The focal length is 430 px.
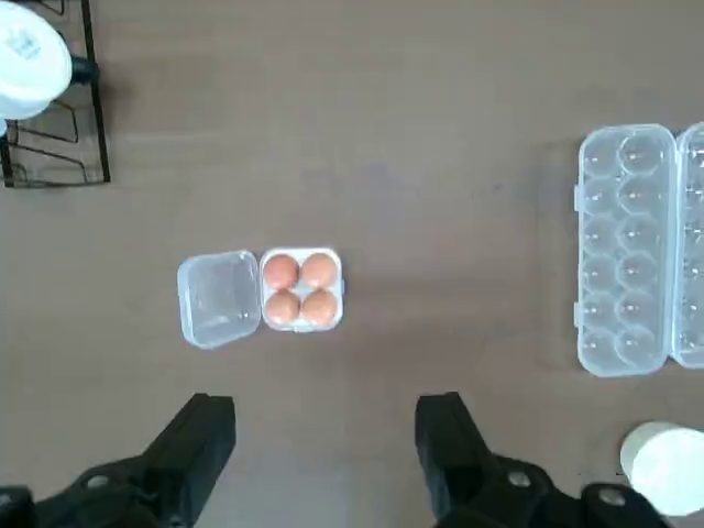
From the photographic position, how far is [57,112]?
1.756 feet

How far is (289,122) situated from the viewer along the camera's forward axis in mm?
533

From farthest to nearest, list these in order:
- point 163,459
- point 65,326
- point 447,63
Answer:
point 65,326, point 447,63, point 163,459

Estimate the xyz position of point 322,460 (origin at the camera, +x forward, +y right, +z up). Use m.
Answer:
(0.592, -0.045, -0.268)

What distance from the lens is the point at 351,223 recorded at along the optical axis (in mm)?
548

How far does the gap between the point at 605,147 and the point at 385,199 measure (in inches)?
10.77

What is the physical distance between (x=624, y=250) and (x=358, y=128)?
363 mm

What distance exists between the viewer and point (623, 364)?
53.8 centimetres

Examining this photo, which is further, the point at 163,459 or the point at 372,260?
the point at 372,260

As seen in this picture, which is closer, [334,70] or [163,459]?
[163,459]

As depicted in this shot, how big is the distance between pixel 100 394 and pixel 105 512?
60.2 cm

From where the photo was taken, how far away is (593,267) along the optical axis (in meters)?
0.533

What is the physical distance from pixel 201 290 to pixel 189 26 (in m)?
0.328

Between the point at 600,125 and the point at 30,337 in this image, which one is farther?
the point at 30,337

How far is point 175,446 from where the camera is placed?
0.104 metres

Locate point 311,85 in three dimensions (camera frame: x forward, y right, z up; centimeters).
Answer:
(52.6, -5.4, 22.8)

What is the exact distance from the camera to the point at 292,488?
0.599 metres

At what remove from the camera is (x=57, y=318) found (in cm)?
57.2

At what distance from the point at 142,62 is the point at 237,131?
0.473 feet

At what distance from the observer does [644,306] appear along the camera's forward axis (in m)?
0.538

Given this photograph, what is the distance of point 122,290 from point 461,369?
465 millimetres

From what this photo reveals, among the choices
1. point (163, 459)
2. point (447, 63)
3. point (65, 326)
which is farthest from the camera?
point (65, 326)

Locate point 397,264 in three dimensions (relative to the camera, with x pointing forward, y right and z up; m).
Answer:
(0.554, 0.055, 0.005)
